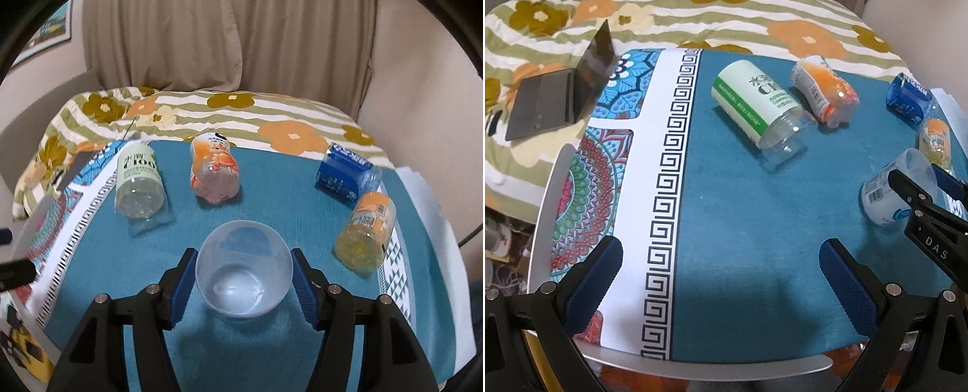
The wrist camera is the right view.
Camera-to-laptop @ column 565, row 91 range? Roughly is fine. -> 504mm.
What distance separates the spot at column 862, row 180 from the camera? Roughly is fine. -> 248mm.
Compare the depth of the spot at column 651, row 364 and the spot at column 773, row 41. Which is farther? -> The spot at column 773, row 41.
